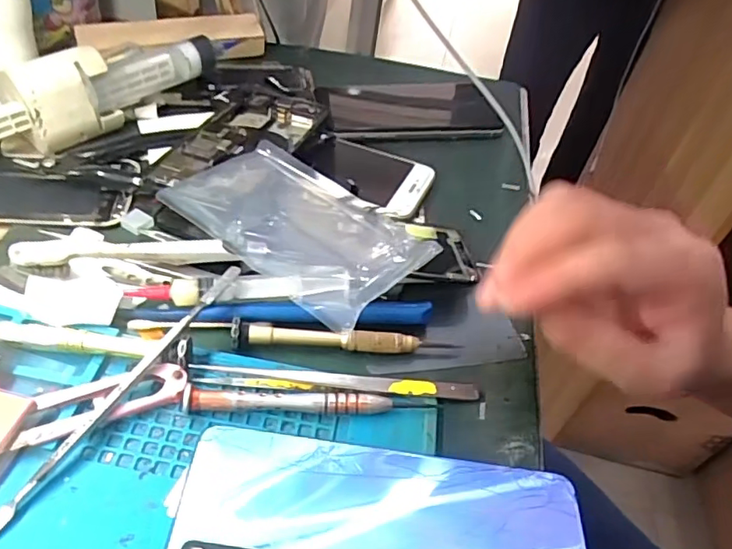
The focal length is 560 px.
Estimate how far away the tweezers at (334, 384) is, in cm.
26.2
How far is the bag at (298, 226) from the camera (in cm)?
31.6
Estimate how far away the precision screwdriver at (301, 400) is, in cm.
25.5
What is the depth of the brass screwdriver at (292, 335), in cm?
27.7
